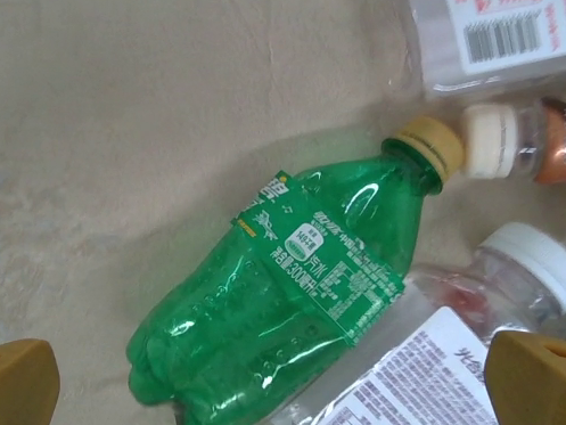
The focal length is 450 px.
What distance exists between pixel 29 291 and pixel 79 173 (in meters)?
0.058

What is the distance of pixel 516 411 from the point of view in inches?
3.37

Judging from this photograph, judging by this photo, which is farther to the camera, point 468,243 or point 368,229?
point 468,243

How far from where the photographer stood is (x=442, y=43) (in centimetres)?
16.5

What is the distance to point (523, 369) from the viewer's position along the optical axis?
8.3 cm

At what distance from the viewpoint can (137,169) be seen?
200mm

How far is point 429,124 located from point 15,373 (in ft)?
0.546

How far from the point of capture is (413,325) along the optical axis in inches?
6.83

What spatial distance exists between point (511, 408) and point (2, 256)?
204 mm

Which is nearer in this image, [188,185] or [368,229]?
[368,229]

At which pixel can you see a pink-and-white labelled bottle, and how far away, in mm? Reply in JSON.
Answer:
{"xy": [518, 1], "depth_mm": 165}

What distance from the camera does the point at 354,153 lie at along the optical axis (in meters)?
0.209

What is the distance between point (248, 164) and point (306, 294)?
6.9 centimetres

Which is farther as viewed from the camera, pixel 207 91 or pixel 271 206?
pixel 207 91

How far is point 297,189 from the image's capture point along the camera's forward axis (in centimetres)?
17.9

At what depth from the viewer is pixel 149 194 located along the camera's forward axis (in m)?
0.201

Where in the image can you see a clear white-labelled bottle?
[416, 401]

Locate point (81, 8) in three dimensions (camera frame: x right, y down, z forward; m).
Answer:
(-0.093, -0.094, 0.195)

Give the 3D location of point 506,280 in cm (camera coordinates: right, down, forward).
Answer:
(8.8, 2.7, 18.0)
